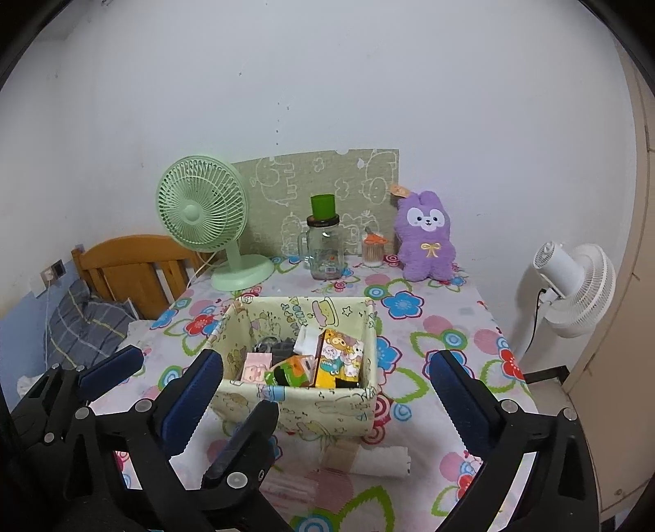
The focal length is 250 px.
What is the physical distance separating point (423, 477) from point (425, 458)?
2.4cm

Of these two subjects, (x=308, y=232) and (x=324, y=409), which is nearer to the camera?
(x=324, y=409)

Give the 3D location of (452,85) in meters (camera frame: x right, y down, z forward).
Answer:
(0.315, -0.484, 0.423)

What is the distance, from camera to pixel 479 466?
18.4 centimetres

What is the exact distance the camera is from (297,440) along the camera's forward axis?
9.94 inches

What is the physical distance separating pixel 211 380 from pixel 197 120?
0.74 meters

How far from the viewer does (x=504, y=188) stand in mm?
531

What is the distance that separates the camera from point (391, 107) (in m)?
0.49

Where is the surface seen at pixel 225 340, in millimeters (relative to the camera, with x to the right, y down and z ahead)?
(-130, 78, 304)

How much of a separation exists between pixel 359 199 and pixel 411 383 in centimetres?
46.7

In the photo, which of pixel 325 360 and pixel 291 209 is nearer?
pixel 325 360

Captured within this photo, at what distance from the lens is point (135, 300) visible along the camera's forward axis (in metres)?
0.88

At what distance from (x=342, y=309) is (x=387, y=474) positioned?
0.711ft

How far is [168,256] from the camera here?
0.74m

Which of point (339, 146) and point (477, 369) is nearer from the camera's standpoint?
point (477, 369)

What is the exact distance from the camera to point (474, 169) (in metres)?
0.53

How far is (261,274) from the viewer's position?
599 millimetres

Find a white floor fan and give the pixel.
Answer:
[573, 282]

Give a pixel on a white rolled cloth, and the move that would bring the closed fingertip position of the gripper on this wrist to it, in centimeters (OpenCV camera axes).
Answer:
(381, 460), offset (5.7, 15.1, 7.9)
